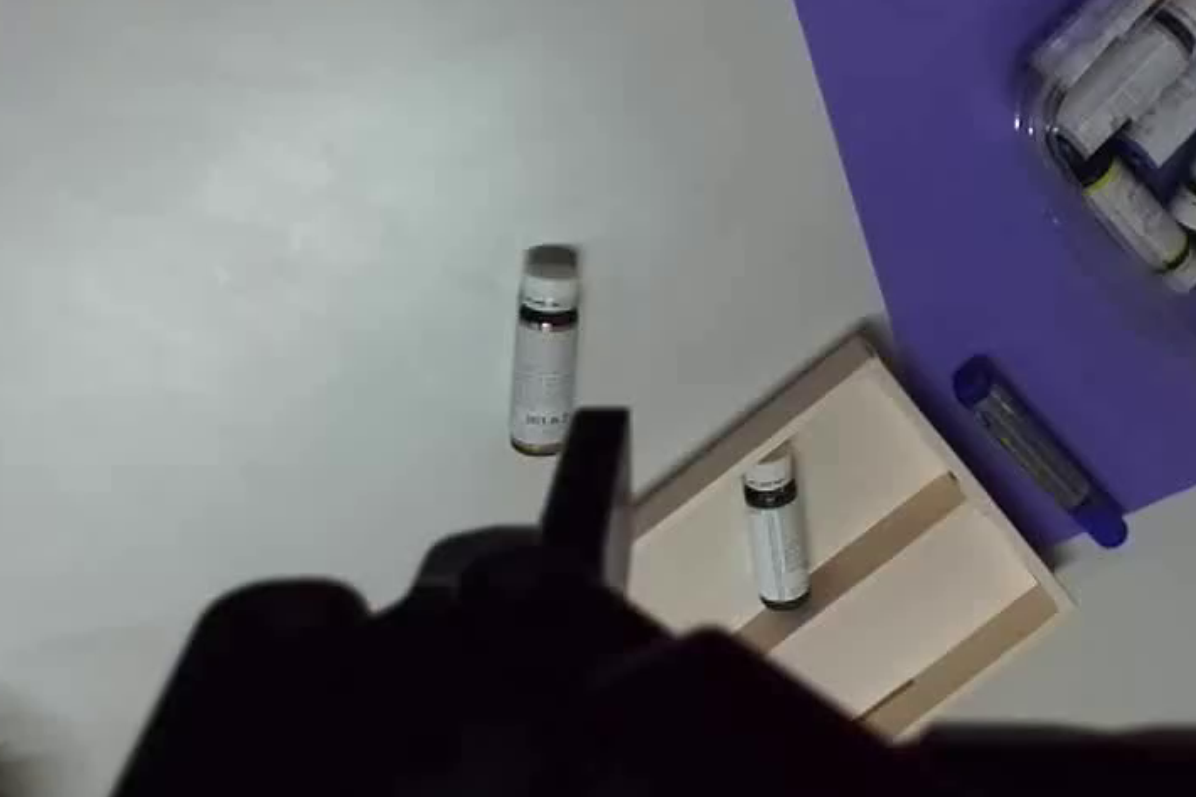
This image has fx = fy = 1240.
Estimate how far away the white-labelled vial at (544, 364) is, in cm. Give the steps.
Real size ≈ 8.8 cm
Edge pixels: (539, 456), (551, 247)
Size in pixels = sqrt((551 - 539)^2 + (456 - 247)^2) = 209 px
Distance from the camera = focal length * real size / size in pixels = 1240 * 8.8 / 209 = 52.2 cm
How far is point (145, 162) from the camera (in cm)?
45.7
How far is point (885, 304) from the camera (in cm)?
54.5
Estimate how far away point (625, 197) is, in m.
0.503
